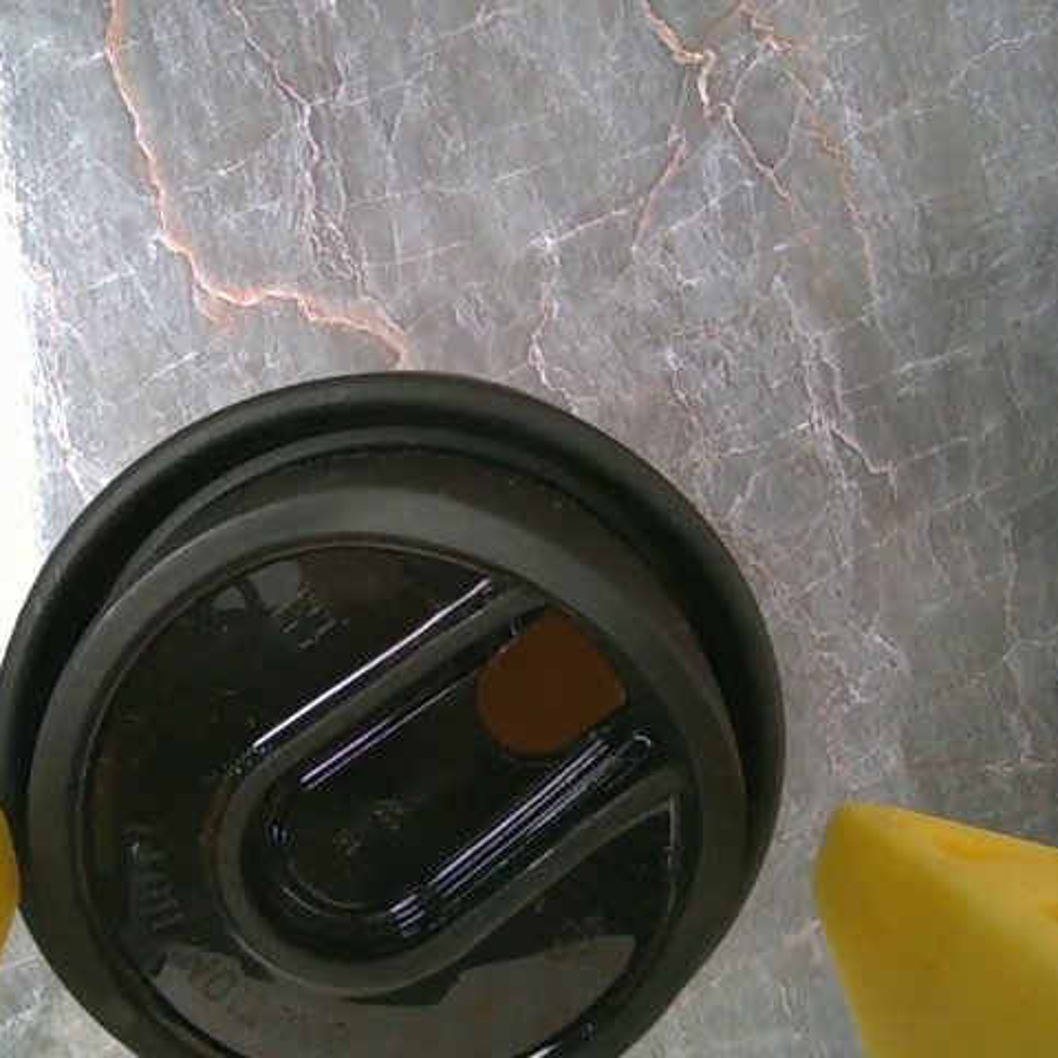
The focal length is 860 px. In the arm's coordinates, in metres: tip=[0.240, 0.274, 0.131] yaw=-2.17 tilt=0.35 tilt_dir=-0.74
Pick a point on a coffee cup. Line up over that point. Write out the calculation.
Coffee cup: at (400, 776)
Where the gripper would land: (415, 845)
Gap right in the image ≈ -0.002 m
Gap up in the image ≈ 0.010 m
Image right, in the arm's axes = (cos(yaw), sin(yaw)) = (cos(-2.17), sin(-2.17)) = (-0.564, -0.826)
Image up, in the arm's axes = (-sin(yaw), cos(yaw)) = (0.826, -0.564)
Move = gap right × image right + gap up × image up = -0.002 × (-0.564, -0.826) + 0.010 × (0.826, -0.564) = (0.009, -0.004) m
Goal = tip + move = (0.240, 0.274) + (0.009, -0.004) = (0.249, 0.270) m
Length of the move = √(0.009² + (-0.004)²) = 0.010 m
Lined up before moving (within 0.02 m)? 0.010 < 0.02, so yes
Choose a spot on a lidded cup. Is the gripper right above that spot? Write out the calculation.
Lidded cup: at (393, 664)
Where the gripper would land: (415, 845)
Gap right in the image ≈ -0.003 m
Gap up in the image ≈ 0.022 m
Image right, in the arm's axes = (cos(yaw), sin(yaw)) = (cos(-2.17), sin(-2.17)) = (-0.564, -0.826)
Image up, in the arm's axes = (-sin(yaw), cos(yaw)) = (0.826, -0.564)
Move = gap right × image right + gap up × image up = -0.003 × (-0.564, -0.826) + 0.022 × (0.826, -0.564) = (0.020, -0.010) m
Goal = tip + move = (0.240, 0.274) + (0.020, -0.010) = (0.260, 0.264) m
Length of the move = √(0.020² + (-0.010)²) = 0.022 m
Lined up (within 0.02 m)? 0.022 ≥ 0.02, so no
